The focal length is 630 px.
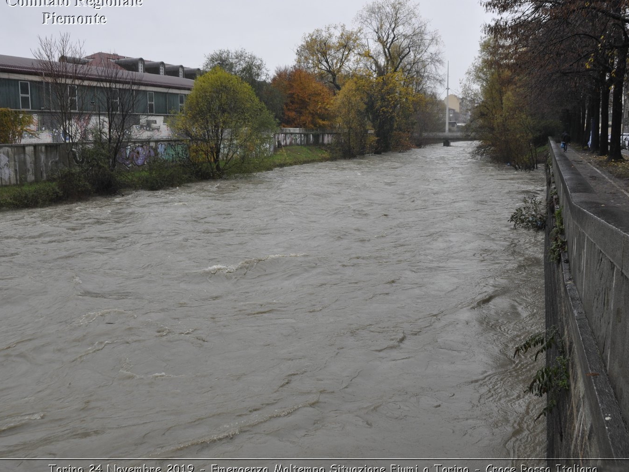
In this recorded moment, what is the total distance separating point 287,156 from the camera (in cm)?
4448

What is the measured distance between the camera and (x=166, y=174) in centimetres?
2900

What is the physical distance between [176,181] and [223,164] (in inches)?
177

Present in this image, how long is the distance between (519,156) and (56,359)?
35827 millimetres

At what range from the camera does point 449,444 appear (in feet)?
19.2

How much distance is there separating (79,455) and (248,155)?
28.5 metres

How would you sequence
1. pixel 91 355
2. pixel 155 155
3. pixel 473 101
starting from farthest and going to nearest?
1. pixel 473 101
2. pixel 155 155
3. pixel 91 355

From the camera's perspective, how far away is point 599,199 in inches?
317

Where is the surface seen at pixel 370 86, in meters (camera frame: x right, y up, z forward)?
(5.05, 13.53, 56.71)

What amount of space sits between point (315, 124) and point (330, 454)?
53.8 meters

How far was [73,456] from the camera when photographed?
233 inches

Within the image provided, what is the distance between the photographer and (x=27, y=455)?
19.5ft

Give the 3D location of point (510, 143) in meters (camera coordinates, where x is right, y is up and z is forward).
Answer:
(12.59, 5.92, 40.14)

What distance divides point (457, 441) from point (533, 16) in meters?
14.6

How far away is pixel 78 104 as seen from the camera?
33184 millimetres

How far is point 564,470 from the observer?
3.87m

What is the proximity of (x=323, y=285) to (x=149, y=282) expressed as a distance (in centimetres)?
334

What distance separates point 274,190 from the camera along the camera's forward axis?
2768cm

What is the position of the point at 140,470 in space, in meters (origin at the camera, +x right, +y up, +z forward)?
(-1.55, -2.09, 5.64)

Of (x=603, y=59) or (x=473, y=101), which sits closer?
(x=603, y=59)

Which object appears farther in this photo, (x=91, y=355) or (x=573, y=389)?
(x=91, y=355)

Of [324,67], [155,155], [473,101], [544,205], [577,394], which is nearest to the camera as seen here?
[577,394]

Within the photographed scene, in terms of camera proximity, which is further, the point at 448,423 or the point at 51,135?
the point at 51,135
